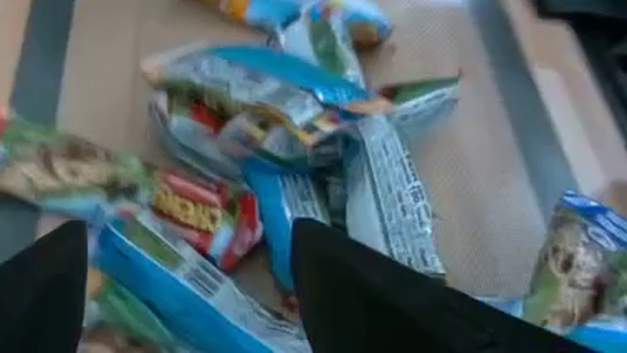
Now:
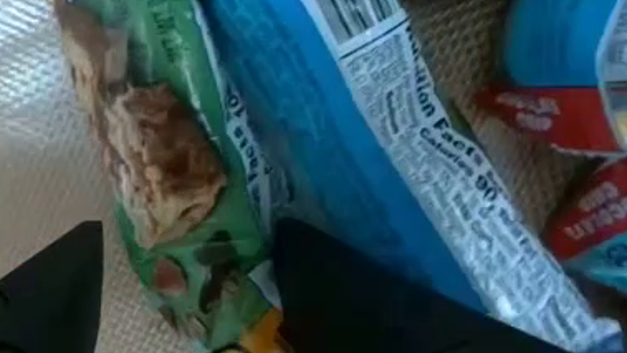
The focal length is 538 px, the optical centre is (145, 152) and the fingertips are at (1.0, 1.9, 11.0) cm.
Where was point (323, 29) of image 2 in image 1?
[200, 295]
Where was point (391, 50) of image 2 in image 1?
[233, 296]
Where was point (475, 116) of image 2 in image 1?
[286, 312]
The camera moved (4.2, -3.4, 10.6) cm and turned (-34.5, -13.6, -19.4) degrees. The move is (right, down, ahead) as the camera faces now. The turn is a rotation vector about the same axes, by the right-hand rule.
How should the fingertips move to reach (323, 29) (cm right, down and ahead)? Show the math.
Match in image 1: (200, 295)
Lens distortion: small, but the parallax is too slight for a reliable depth
Estimated depth ≈ 9.1 cm
Right of the camera = (x - centre x) * depth / focal length = (323 - 145) * 9.1 / 538 = 3.0 cm
Down from the camera = (y - centre y) * depth / focal length = (29 - 152) * 9.1 / 538 = -2.1 cm
Offset = (right, down, depth) - fingertips = (3.0, -2.1, 9.1) - (1.0, 1.9, 11.0) = (2.0, -4.0, -1.9) cm
Would the fingertips close on that exact spot? no
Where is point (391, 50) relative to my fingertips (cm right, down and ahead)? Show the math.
Match in image 1: (233, 296)
Lens distortion: small
With the camera's turn undone = (233, 296) rotated by (34.5, 13.6, 19.4) degrees = (375, 12)
Disparity in y = 12 - 50 = -38 px
Pixels from centre = 12 - 152 = -140 px
Depth = (focal length * move down - pixels from centre * move ahead) / disparity = (538 * (-3.4) - (-140) * 10.6) / (-38) = (-1829.2 - (-1484)) / (-38) = -345.2 / (-38) = 9.1 cm
Right of the camera = (x - centre x) * depth / focal length = (391 - 145) * 9.1 / 538 = 4.2 cm
Down from the camera = (y - centre y) * depth / focal length = (50 - 152) * 9.1 / 538 = -1.7 cm
Offset = (right, down, depth) - fingertips = (4.2, -1.7, 9.1) - (1.0, 1.9, 11.0) = (3.2, -3.6, -1.9) cm
Would the fingertips close on that exact spot? no
